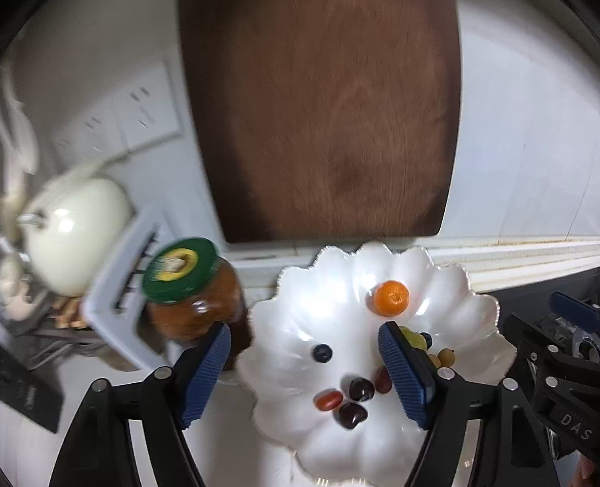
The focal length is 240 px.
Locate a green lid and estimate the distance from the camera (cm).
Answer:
(184,277), 18.8 cm

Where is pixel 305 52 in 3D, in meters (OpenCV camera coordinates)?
(0.004, -0.167, 0.165)

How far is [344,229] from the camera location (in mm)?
275

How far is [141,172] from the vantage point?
0.863ft

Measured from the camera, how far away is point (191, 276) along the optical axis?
0.617ft

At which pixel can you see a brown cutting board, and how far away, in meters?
[327,111], 0.198 meters

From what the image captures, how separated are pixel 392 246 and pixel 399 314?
0.309 feet

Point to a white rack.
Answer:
(125, 269)

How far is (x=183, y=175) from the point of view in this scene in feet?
0.885

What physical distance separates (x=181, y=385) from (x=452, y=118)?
28.4 cm

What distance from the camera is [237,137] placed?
216 millimetres

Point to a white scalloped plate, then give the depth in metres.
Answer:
(307, 301), 0.286 metres

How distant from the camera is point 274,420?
0.166m

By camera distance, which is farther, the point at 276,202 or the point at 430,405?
the point at 276,202

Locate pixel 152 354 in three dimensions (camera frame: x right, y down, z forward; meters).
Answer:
(-0.156, 0.113, 0.203)

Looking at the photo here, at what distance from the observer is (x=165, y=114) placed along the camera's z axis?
21.6 centimetres

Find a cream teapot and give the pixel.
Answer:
(73, 229)

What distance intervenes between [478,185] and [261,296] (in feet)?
1.143

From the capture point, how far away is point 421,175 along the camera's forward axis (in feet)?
0.745

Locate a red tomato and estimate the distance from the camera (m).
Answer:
[329,400], 0.202 m

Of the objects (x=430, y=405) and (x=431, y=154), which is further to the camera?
(x=431, y=154)

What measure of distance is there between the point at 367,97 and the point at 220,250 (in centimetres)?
27.9

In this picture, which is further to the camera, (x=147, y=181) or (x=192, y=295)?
(x=147, y=181)
